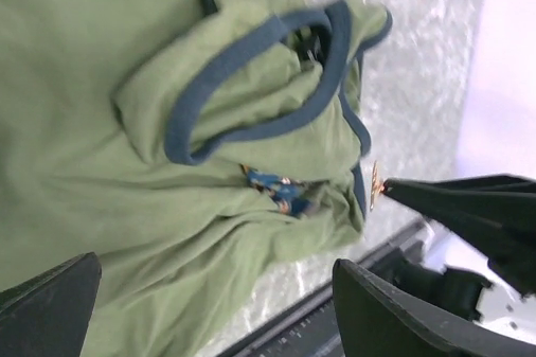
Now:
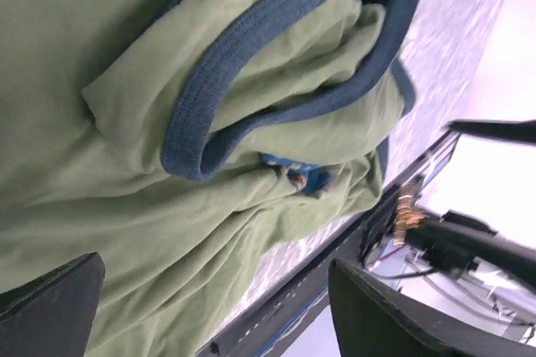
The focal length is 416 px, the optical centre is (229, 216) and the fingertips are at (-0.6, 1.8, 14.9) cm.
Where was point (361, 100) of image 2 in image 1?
[313, 125]
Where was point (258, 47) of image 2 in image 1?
[225, 75]
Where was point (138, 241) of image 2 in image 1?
[148, 219]
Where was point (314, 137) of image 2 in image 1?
[281, 153]
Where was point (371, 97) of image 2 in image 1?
[322, 127]
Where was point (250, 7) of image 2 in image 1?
[218, 51]
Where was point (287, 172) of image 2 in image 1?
[270, 195]
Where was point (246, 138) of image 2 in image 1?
[226, 144]
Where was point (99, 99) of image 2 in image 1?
[123, 99]
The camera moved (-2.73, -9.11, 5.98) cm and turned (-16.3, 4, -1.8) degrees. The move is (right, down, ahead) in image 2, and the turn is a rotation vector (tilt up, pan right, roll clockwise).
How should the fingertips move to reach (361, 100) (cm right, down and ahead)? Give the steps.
In image 1: (313, 125)
Lens distortion: small
Corrected for the turn = (313, 125) rotated by (16.3, -4, 1.8) degrees = (296, -6)
Disparity in y = -6 - 100 = -106 px
Pixels from centre = -6 - 216 = -222 px
Depth = (focal length * move down - pixels from centre * move ahead) / disparity = (416 * (-9.11) - (-222) * 5.98) / (-106) = (-3789.76 - (-1327.56)) / (-106) = -2462.2 / (-106) = 23.2 cm
Right of the camera = (x - centre x) * depth / focal length = (361 - 229) * 23.2 / 416 = 7.4 cm
Down from the camera = (y - centre y) * depth / focal length = (100 - 216) * 23.2 / 416 = -6.5 cm
From the fingertips = (right, down, depth) - fingertips = (7.4, -6.5, 23.2) - (-0.6, 1.8, 14.9) = (8.0, -8.3, 8.3) cm
Is that point where the fingertips would close? no
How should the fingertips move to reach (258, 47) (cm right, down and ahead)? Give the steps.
In image 1: (225, 75)
Lens distortion: small
Corrected for the turn = (225, 75) rotated by (16.3, -4, 1.8) degrees = (200, -77)
Disparity in y = -77 - 47 = -124 px
Pixels from centre = -77 - 216 = -293 px
Depth = (focal length * move down - pixels from centre * move ahead) / disparity = (416 * (-9.11) - (-293) * 5.98) / (-124) = (-3789.76 - (-1752.14)) / (-124) = -2037.62 / (-124) = 16.4 cm
Right of the camera = (x - centre x) * depth / focal length = (258 - 229) * 16.4 / 416 = 1.1 cm
Down from the camera = (y - centre y) * depth / focal length = (47 - 216) * 16.4 / 416 = -6.7 cm
From the fingertips = (right, down, depth) - fingertips = (1.1, -6.7, 16.4) - (-0.6, 1.8, 14.9) = (1.7, -8.5, 1.5) cm
Is that point where the fingertips would close? no
